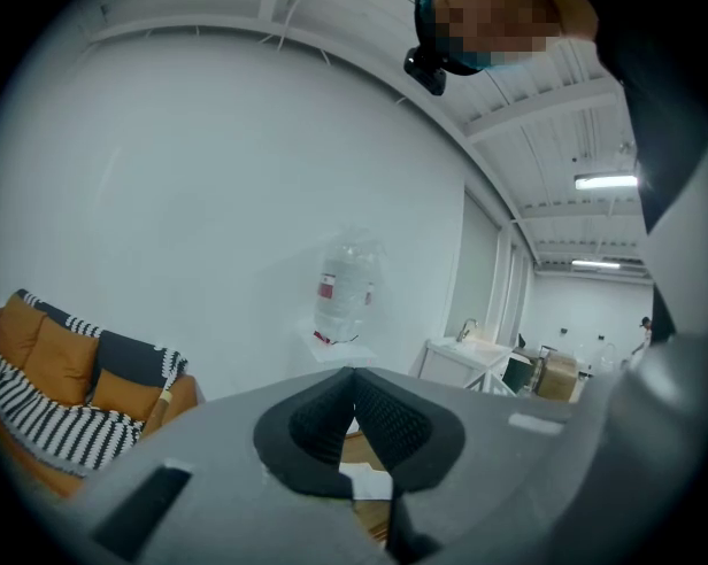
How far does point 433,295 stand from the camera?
1347 millimetres

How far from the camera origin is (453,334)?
71.27 inches

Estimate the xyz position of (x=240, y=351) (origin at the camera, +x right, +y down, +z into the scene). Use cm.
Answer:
(-55.9, 34.3, 73.5)

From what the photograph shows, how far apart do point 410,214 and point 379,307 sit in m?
0.691

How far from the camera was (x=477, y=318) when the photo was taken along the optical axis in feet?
7.041

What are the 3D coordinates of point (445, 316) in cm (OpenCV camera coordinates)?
(83.5, 30.9, 146.7)

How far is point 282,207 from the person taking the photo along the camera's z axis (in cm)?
77.4

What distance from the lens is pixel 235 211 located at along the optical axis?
0.677 m

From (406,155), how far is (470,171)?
116.0cm

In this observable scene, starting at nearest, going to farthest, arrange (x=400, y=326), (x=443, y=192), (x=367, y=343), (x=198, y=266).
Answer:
(x=198, y=266), (x=367, y=343), (x=400, y=326), (x=443, y=192)

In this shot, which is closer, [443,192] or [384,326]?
[384,326]

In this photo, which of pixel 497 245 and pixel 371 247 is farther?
pixel 497 245

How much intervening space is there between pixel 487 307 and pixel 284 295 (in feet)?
9.514

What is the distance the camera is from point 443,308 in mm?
1439

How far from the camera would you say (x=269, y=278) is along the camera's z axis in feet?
2.557

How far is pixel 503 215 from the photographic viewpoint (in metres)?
2.187

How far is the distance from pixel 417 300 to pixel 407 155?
1105mm

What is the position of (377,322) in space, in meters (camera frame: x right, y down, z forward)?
(0.151, 0.254, 1.089)

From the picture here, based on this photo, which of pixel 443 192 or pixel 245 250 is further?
pixel 443 192

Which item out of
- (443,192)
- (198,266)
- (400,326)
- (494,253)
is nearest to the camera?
(198,266)

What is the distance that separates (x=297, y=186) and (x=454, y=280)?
1.483 metres

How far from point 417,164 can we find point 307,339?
1.444 m

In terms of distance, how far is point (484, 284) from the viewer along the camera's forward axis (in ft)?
7.145
